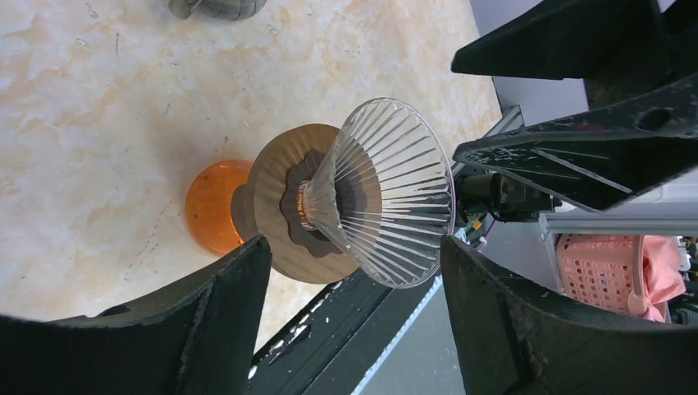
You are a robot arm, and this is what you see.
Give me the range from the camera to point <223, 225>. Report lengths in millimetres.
311

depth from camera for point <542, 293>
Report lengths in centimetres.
8.8

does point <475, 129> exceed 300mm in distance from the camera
Yep

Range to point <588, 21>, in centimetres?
17.1

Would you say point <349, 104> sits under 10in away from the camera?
Nope

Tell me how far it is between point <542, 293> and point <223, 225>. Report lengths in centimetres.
27.6

